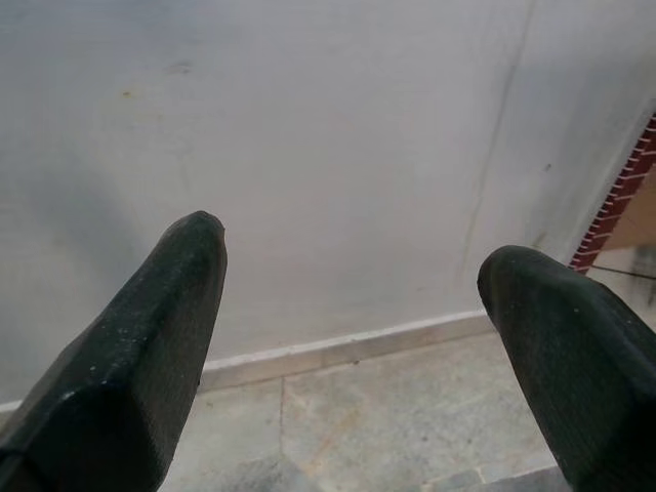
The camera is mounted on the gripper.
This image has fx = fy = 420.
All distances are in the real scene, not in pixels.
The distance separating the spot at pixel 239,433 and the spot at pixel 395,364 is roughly 37 centimetres.
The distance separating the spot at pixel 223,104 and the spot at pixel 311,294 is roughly 40 centimetres.
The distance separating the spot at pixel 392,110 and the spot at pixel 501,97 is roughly 18 centimetres.
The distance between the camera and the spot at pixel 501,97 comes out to 63 centimetres.
